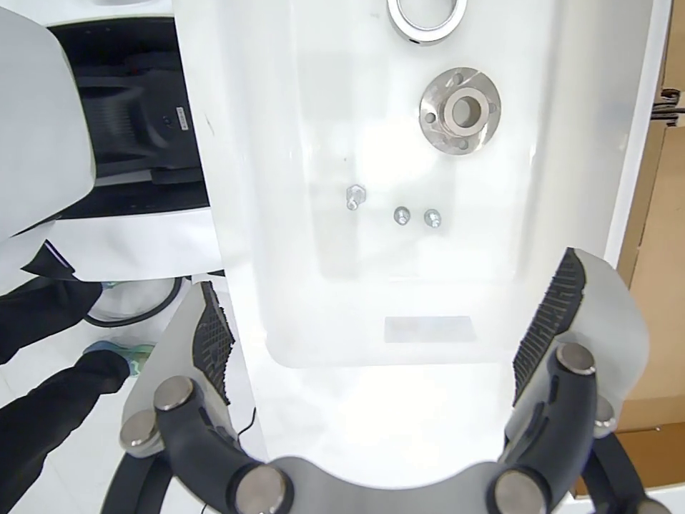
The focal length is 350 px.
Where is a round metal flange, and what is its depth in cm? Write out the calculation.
Pixel: (460, 104)
Edges: (460, 67), (460, 154)
Apparent span = 154 - 67 = 87 px
Physical span ≈ 5.6 cm
Depth = focal length · physical span / apparent span = 350 · 5.6 / 87 = 22.5 cm
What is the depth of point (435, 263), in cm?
28.3
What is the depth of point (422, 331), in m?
0.235
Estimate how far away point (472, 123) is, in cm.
22.6
